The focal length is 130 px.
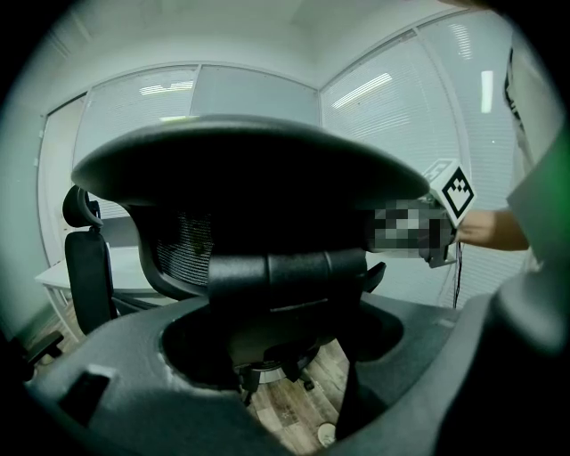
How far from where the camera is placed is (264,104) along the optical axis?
103.4 cm

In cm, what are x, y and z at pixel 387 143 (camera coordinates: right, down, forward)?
(74.7, -60.5, 76.0)

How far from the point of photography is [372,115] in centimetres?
79.2

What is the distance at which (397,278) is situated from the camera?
795 mm

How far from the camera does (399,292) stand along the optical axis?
777 mm

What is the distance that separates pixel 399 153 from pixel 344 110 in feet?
2.391

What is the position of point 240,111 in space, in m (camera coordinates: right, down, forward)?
(-0.412, -1.039, 0.971)

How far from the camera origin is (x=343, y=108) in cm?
101.5

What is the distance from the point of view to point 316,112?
1.274 metres

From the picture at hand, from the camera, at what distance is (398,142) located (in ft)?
2.259

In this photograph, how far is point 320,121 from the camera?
4.286ft

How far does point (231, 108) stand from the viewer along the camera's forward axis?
92.6 centimetres

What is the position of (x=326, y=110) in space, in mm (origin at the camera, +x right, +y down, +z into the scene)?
(449, -1292, 1204)
